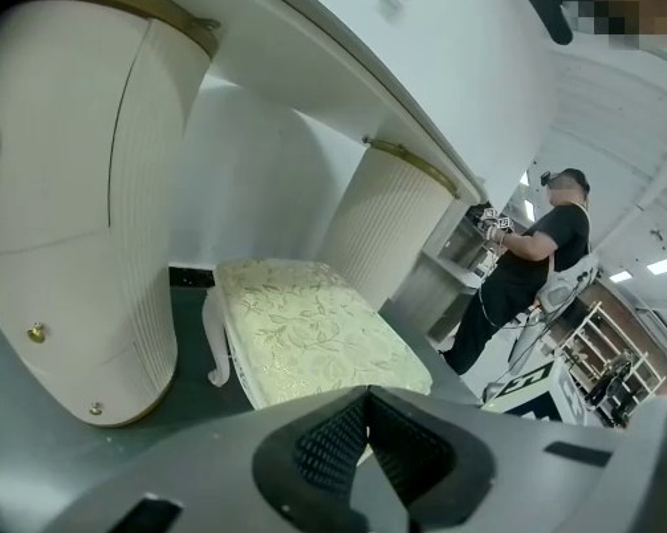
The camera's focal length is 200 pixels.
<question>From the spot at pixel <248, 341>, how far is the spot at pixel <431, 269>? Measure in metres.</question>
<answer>Roughly 1.425 m.</answer>
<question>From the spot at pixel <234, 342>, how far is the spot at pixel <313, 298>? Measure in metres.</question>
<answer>Roughly 0.135 m.</answer>
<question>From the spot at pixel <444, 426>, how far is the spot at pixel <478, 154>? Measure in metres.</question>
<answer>Roughly 1.769 m.</answer>
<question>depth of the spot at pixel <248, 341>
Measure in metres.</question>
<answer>Roughly 0.228 m.</answer>
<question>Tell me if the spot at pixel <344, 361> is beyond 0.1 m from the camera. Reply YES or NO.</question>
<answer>YES.</answer>
